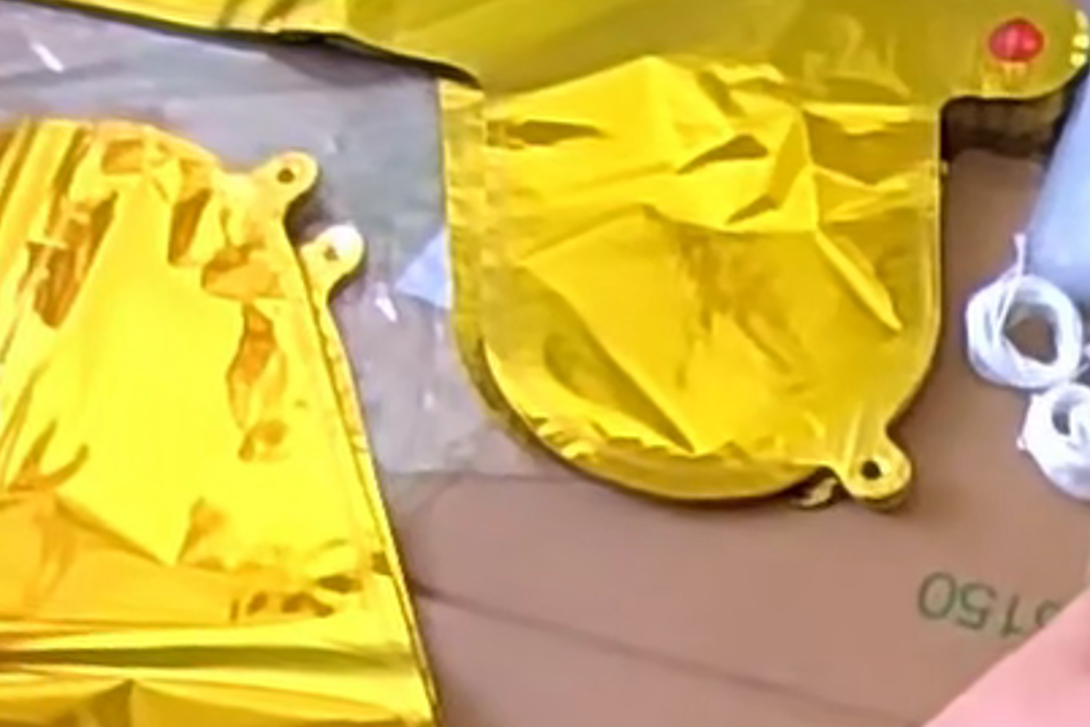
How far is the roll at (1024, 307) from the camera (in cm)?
45.4
